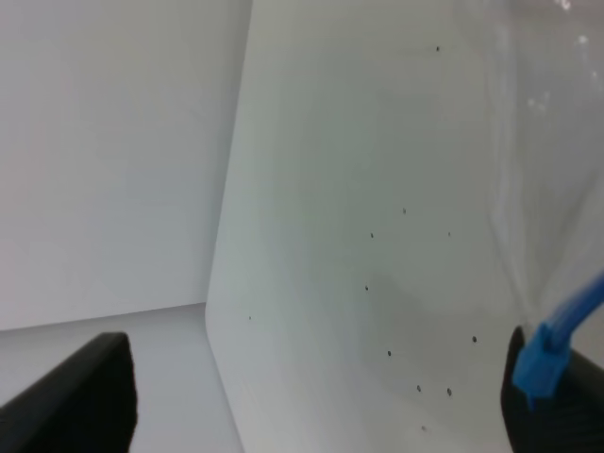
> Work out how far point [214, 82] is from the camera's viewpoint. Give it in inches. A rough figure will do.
Approximately 20 inches.
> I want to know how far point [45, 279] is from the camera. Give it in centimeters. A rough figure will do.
Depth: 61 centimeters.
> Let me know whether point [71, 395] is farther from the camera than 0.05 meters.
Yes.
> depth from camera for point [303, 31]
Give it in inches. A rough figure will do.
Its depth is about 15 inches.
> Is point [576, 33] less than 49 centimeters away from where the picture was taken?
Yes.
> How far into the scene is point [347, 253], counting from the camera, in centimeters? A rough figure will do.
36 centimeters or so.
